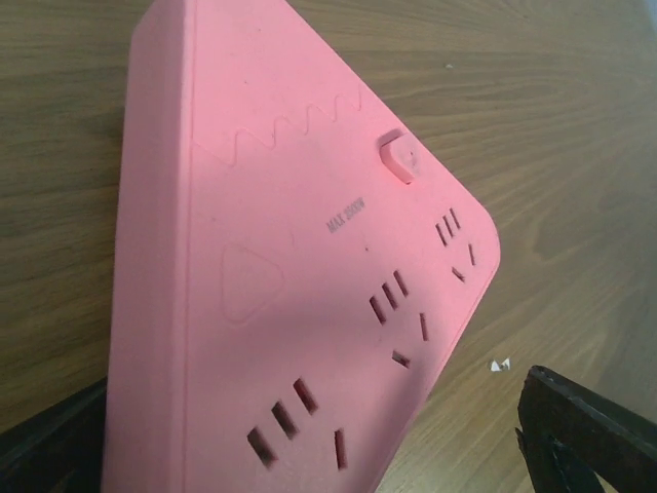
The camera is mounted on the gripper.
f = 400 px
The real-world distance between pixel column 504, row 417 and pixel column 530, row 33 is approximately 0.280 m.
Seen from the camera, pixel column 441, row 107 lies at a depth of 0.209 m.
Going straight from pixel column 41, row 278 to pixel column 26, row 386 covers 0.024 m.
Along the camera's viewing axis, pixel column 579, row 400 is 0.074 m out.
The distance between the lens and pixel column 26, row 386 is 0.088 m.
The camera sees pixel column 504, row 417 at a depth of 0.178 m.
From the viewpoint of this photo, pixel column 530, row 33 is 0.303 m away.
